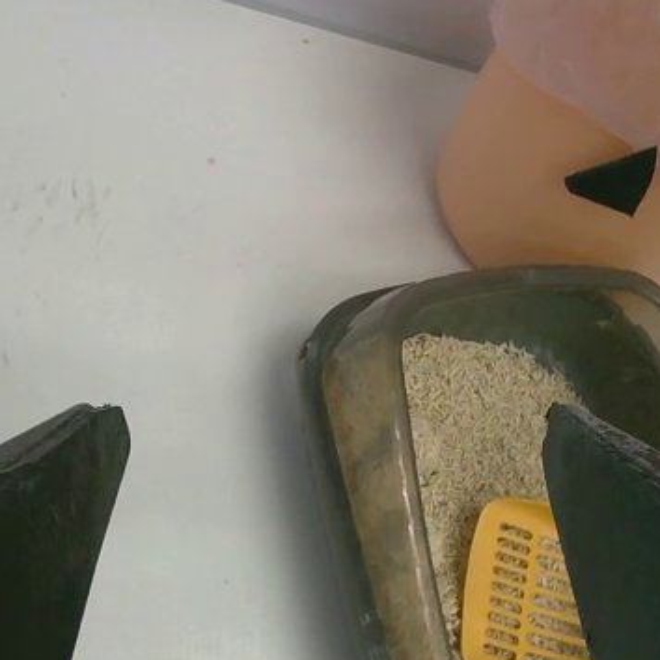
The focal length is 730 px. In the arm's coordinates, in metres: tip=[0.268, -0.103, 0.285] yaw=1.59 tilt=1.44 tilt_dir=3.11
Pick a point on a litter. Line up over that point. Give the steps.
Litter: pixel (476, 403)
Where the gripper would land: (136, 629)
Error right in the image ~ 0.197 m
Error up in the image ~ 0.151 m
Image right, in the arm's axes = (cos(yaw), sin(yaw)) = (cos(1.59), sin(1.59)) = (-0.019, 1.000)
Image up, in the arm's axes = (-sin(yaw), cos(yaw)) = (-1.000, -0.019)
Move = error right * image right + error up * image up = 0.197 * (-0.019, 1.000) + 0.151 * (-1.000, -0.019) = (-0.155, 0.194) m
Target = tip + move = (0.268, -0.103) + (-0.155, 0.194) = (0.113, 0.091) m
Distance to move = sqrt((-0.155)**2 + 0.194**2) = 0.248 m
Already lined up (within 0.02 m)? 0.248 >= 0.02, so no
